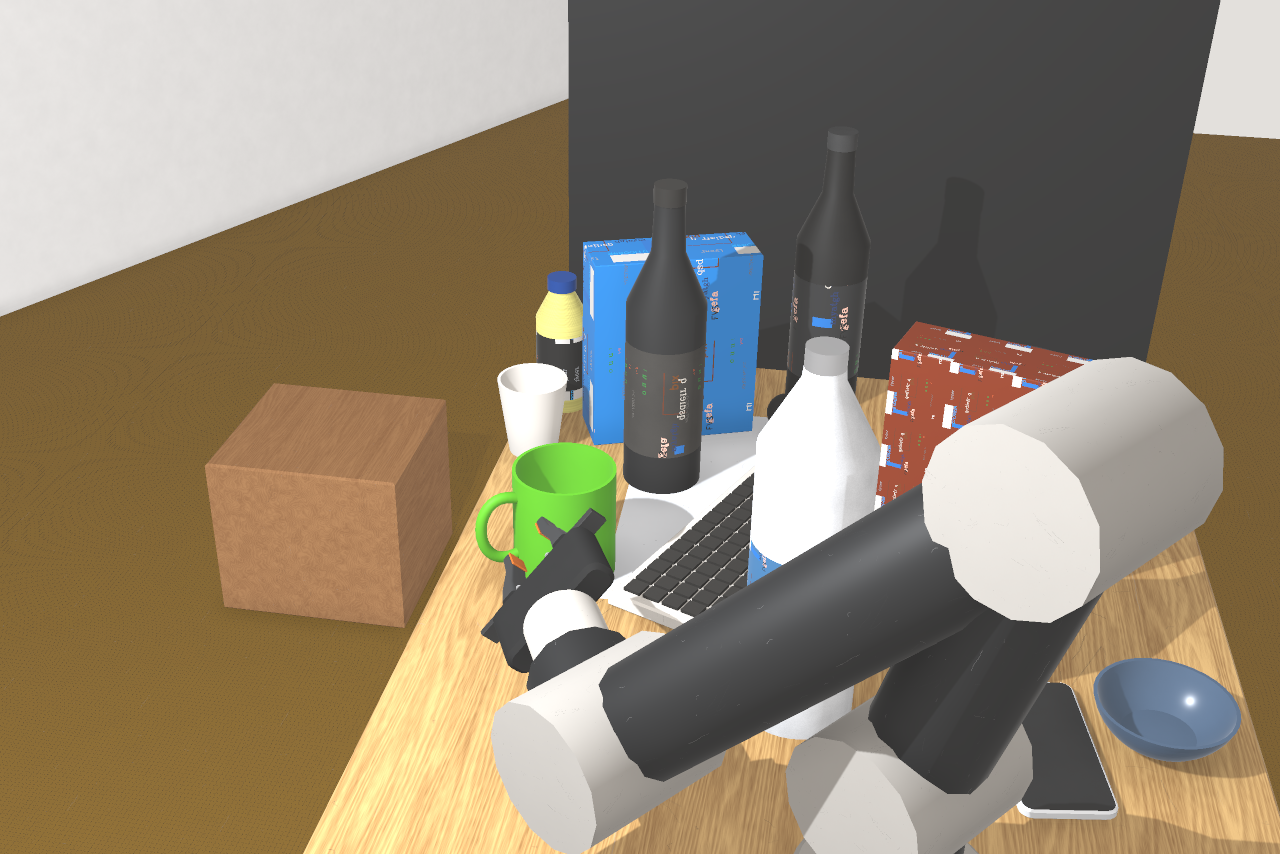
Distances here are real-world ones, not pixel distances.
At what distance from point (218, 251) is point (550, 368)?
3.09 meters

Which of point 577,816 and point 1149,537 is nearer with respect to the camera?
point 1149,537

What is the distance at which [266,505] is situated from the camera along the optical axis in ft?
8.77

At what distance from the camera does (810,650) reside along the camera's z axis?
81.1cm

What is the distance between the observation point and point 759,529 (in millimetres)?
1067

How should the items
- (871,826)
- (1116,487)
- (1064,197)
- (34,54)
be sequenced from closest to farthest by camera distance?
(1116,487) → (871,826) → (1064,197) → (34,54)

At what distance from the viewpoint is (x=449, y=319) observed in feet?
12.99

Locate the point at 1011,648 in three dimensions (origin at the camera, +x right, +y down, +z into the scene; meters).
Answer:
(0.195, 0.116, 0.777)

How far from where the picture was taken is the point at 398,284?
4155 mm

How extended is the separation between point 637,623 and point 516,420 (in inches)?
11.76

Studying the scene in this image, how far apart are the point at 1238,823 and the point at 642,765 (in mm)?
462

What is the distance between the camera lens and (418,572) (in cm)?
281.5

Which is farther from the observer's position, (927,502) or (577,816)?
(577,816)

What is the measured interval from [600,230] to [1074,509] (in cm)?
116.3

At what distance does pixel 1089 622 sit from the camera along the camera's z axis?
1.27 meters

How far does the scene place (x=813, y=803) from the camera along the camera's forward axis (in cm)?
90.4

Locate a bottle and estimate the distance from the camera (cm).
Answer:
(831, 263), 150.0 cm

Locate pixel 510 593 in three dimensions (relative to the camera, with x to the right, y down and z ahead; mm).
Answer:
(-98, 126, 1124)

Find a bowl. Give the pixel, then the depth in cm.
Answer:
[1165, 709], 116.0 cm
